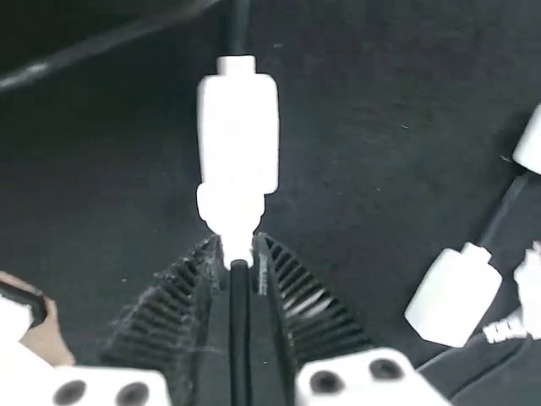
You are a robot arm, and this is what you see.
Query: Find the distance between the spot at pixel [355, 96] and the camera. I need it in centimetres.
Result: Around 17.4 centimetres
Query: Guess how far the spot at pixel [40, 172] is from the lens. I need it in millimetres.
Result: Around 174 millimetres
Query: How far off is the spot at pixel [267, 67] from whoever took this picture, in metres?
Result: Around 0.165 metres
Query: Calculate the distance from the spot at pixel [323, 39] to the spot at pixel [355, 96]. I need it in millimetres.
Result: Around 29 millimetres
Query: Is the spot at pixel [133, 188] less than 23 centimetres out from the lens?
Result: Yes
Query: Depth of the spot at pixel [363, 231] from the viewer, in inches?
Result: Around 8.0 inches
